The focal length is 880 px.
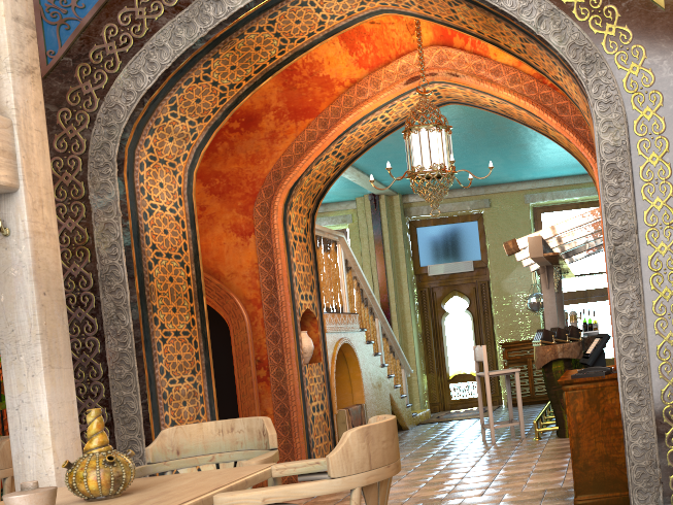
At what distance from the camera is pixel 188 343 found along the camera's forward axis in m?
8.12

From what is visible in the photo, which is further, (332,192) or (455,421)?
(332,192)

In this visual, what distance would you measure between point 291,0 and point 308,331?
4835mm

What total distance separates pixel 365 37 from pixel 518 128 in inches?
144

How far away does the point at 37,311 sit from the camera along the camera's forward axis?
5259mm

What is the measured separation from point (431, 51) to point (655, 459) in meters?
5.58

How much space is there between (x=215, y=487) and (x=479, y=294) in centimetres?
1467

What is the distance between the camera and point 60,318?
17.8 ft

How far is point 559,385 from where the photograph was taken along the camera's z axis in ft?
36.0

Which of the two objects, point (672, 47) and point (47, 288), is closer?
point (47, 288)

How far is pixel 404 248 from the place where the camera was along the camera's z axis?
1783 centimetres

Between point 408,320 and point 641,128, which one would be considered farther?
point 408,320

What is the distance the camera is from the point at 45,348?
5.26 meters

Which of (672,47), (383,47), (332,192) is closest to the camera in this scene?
(672,47)

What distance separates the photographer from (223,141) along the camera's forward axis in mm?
10867

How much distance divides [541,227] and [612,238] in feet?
37.2

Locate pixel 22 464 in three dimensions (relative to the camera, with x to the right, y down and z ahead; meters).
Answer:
(-1.56, 1.13, 5.21)

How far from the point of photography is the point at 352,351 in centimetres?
1260

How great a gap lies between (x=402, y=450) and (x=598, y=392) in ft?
19.9

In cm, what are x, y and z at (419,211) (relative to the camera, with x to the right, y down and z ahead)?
(160, -83, 1808)

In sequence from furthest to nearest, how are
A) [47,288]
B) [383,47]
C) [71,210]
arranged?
[383,47] → [71,210] → [47,288]

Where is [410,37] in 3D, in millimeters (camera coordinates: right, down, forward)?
(776, -2343, 10094)

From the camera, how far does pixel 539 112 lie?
32.1 ft
